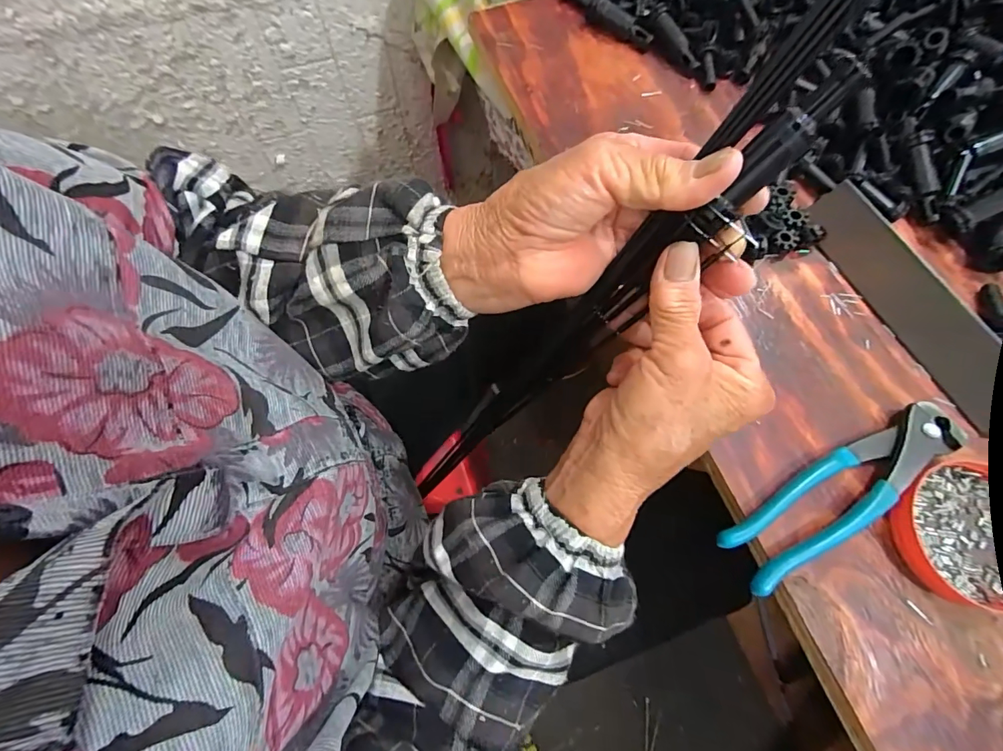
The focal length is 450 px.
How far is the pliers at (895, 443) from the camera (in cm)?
26.7
